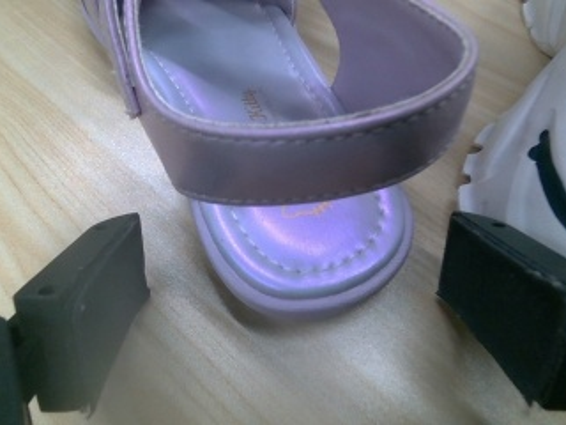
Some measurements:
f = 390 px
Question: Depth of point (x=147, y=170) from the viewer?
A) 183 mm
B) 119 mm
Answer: B)

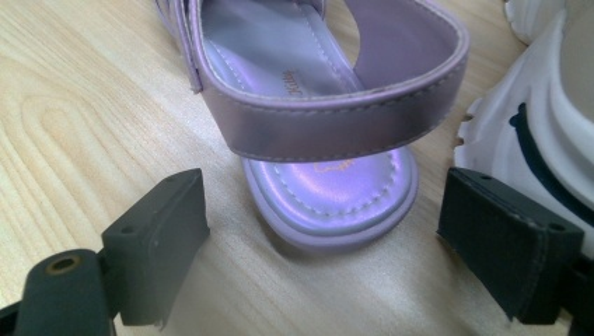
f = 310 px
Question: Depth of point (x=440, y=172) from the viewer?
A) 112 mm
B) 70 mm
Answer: A)

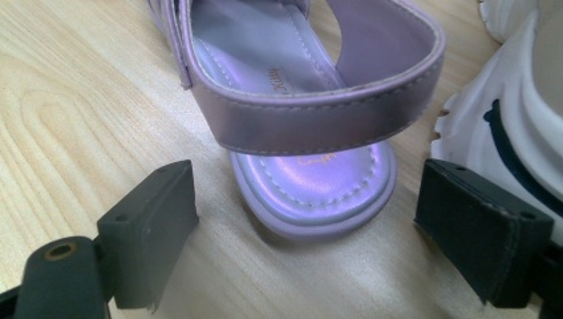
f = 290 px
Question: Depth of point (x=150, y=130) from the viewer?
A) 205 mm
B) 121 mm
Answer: B)

